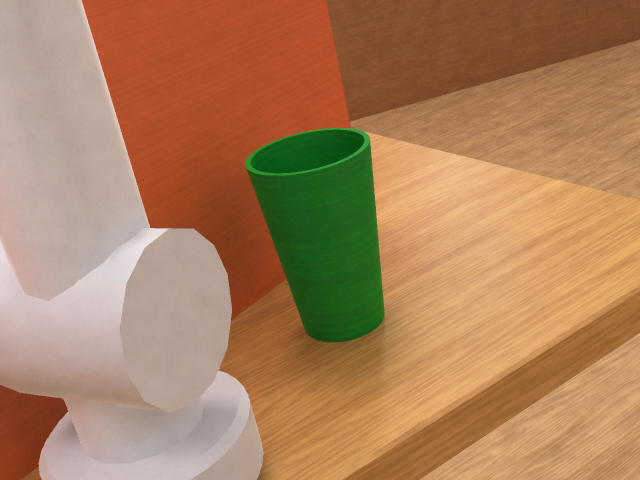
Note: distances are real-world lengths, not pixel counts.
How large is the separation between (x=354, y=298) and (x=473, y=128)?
2.583 m

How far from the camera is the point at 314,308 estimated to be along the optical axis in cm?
46.4

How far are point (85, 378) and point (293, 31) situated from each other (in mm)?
291

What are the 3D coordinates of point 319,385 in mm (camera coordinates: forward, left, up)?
(438, 0, -76)

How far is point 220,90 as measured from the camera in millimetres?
491

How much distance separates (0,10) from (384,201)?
39.6 centimetres

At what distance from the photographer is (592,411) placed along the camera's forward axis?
148.6 centimetres

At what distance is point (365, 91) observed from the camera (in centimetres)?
329.2

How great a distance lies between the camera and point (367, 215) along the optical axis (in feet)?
1.465

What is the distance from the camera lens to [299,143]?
479 millimetres

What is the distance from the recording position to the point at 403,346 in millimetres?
455

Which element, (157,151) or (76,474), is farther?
(157,151)

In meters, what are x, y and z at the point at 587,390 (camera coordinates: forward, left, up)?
(1.541, -0.489, -0.275)

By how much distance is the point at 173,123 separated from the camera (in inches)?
18.35

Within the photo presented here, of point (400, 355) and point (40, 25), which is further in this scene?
point (400, 355)

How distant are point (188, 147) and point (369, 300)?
0.438 feet

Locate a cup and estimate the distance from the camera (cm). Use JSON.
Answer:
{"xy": [324, 227], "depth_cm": 43.5}

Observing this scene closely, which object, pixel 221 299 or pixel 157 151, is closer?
pixel 221 299
